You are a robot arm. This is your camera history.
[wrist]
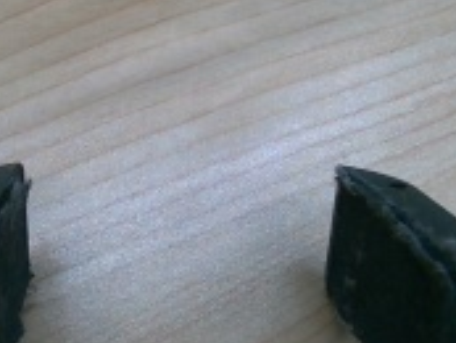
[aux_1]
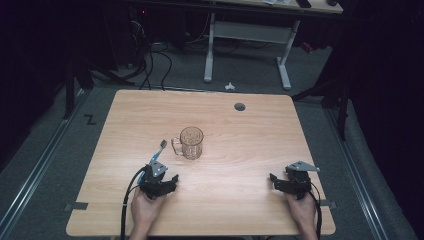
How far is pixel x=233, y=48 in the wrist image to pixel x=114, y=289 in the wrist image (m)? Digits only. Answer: 0.066
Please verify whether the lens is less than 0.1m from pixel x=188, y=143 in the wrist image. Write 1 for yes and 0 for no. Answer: 0
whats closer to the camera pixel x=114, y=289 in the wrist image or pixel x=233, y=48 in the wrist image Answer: pixel x=114, y=289 in the wrist image
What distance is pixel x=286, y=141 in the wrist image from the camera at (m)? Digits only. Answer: 0.128
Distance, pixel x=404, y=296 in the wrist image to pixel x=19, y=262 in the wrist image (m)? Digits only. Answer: 0.054
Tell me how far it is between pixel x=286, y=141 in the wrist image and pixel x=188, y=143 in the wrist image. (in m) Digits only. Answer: 0.021
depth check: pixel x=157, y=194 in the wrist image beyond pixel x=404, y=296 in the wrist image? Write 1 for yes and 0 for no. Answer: 1
